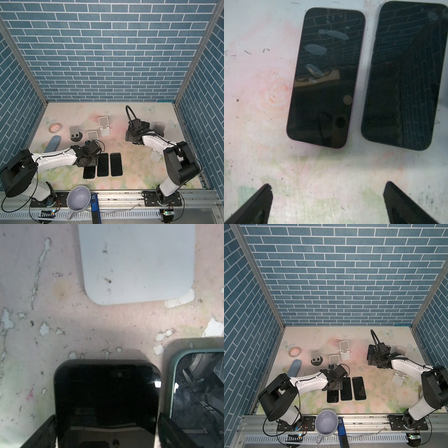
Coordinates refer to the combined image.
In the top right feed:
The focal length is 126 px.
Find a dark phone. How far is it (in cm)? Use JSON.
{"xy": [405, 77], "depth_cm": 13.6}
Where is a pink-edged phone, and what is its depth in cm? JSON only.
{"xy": [326, 77], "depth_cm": 14.2}
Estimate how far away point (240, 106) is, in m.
0.160
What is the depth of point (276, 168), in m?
0.151
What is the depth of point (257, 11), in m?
0.165
